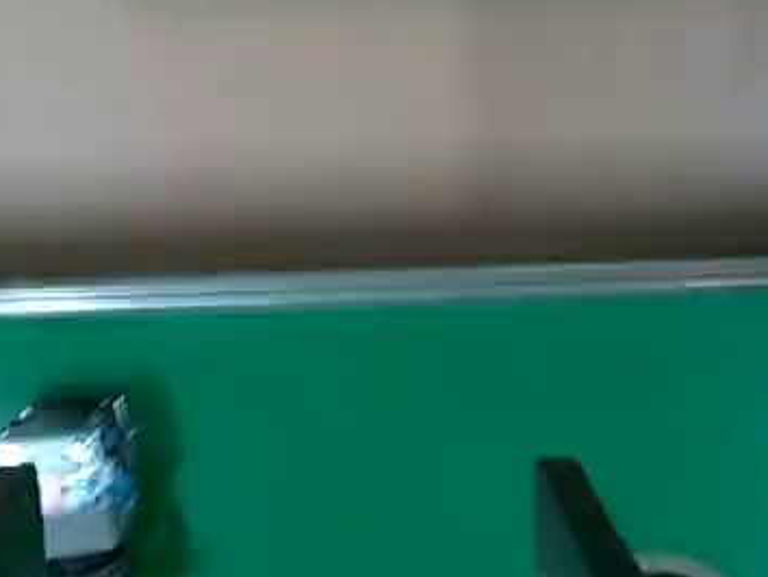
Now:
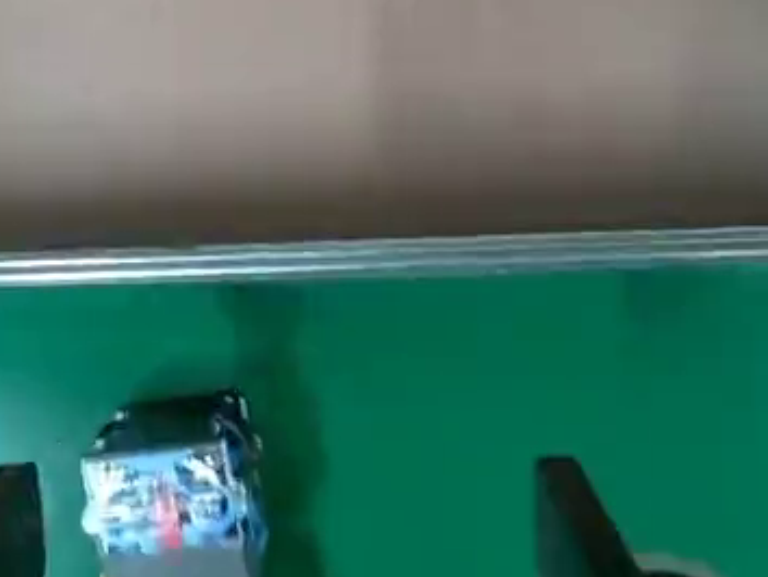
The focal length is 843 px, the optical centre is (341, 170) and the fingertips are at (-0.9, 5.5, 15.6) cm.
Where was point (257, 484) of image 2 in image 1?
[128, 464]
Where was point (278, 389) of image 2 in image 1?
[149, 391]
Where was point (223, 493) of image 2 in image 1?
[94, 470]
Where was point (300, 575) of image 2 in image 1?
[168, 532]
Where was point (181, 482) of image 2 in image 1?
[62, 463]
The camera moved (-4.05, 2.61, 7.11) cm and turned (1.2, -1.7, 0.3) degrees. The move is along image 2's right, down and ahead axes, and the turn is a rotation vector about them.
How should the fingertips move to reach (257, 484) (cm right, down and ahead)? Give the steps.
Same point in image 1: (128, 464)
Lens distortion: small
With the camera's turn undone = (128, 464) rotated by (-1.2, 1.7, -0.3) degrees = (155, 483)
Parallax in x = 155 - 257 = -102 px
Pixels from centre = 155 - 341 = -186 px
Depth = (focal length × move right - pixels from centre × move ahead) / parallax = (843 × (-4.05) - (-186) × 7.11) / (-102) = (-3414.15 - (-1322.46)) / (-102) = -2091.69 / (-102) = 20.5 cm
Right of the camera = (x - centre x) × depth / focal length = (257 - 341) × 20.5 / 843 = -2.0 cm
Down from the camera = (y - centre y) × depth / focal length = (484 - 170) × 20.5 / 843 = 7.6 cm
From the fingertips = (right, down, depth) - fingertips = (-2.0, 7.6, 20.5) - (-0.9, 5.5, 15.6) = (-1.1, 2.1, 4.9) cm
If I closed now, would that point be between the fingertips? no
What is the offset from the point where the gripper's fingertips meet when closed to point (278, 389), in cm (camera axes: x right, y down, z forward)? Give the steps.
Same point in image 1: (149, 391)
Lens distortion: small
With the camera's turn undone = (149, 391) rotated by (-1.2, 1.7, -0.3) degrees = (175, 409)
Parallax in x = 175 - 278 = -103 px
Pixels from centre = 175 - 341 = -166 px
Depth = (focal length × move right - pixels from centre × move ahead) / parallax = (843 × (-4.05) - (-166) × 7.11) / (-103) = (-3414.15 - (-1180.26)) / (-103) = -2233.89 / (-103) = 21.7 cm
Right of the camera = (x - centre x) × depth / focal length = (278 - 341) × 21.7 / 843 = -1.6 cm
Down from the camera = (y - centre y) × depth / focal length = (389 - 170) × 21.7 / 843 = 5.6 cm
From the fingertips = (right, down, depth) - fingertips = (-1.6, 5.6, 21.7) - (-0.9, 5.5, 15.6) = (-0.7, 0.1, 6.1) cm
If I closed now, would that point be between the fingertips? no
